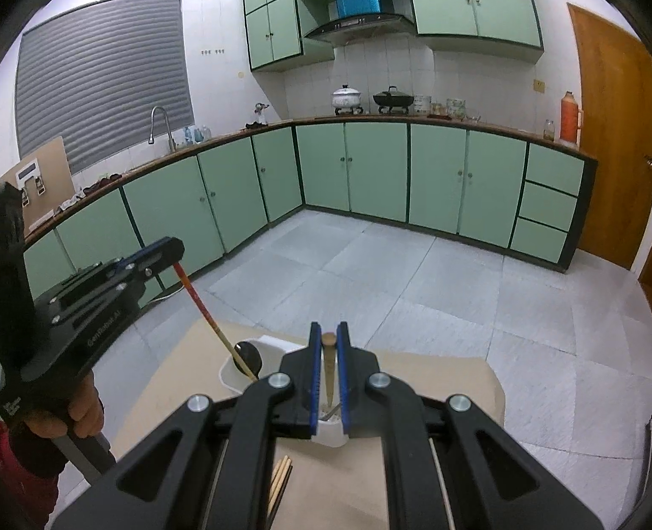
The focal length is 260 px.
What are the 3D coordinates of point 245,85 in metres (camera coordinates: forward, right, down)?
(1.928, -0.758, -1.686)

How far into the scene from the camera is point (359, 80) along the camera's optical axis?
1.845 meters

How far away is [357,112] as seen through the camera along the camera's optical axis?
5.903ft

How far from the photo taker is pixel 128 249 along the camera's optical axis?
114.5 centimetres

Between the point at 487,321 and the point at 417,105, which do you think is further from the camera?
the point at 417,105

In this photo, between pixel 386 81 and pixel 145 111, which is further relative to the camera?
pixel 386 81

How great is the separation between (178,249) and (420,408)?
0.183 metres

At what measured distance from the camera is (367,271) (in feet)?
4.782

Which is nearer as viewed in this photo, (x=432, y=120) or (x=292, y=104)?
(x=432, y=120)

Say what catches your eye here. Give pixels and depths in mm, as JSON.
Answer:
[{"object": "plain tan wooden chopstick", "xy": [329, 371], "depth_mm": 119}, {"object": "beige tabletop", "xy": [446, 384], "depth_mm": 341}]

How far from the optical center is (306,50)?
5.117ft

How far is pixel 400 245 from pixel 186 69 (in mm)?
2195

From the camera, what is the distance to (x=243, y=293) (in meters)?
1.407

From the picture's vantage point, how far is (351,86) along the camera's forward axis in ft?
6.299

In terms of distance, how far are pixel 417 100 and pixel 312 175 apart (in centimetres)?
104.7

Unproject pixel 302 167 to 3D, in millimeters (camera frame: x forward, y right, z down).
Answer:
(2066, -194, -822)

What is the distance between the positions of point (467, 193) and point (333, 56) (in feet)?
5.657

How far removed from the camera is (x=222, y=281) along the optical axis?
4.992 feet
